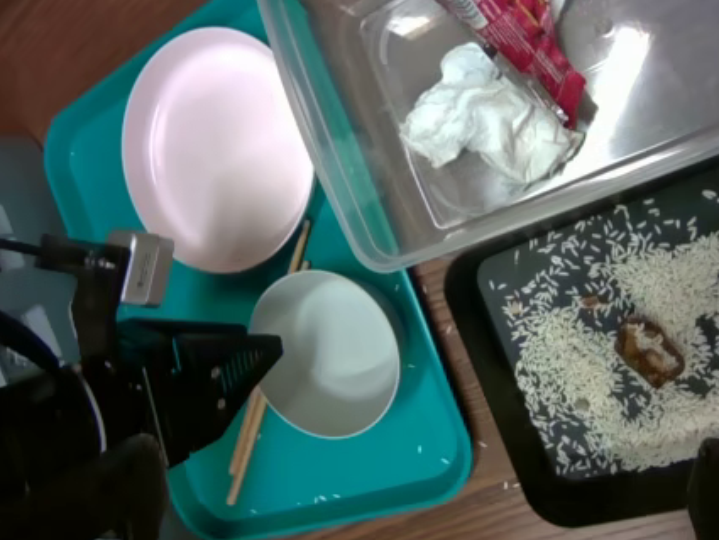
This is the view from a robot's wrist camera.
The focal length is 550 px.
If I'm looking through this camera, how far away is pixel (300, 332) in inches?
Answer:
Roughly 17.1 in from the viewpoint.
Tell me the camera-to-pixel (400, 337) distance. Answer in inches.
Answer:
About 15.5 in from the camera.
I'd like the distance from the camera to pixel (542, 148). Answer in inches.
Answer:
Close to 12.2 in.
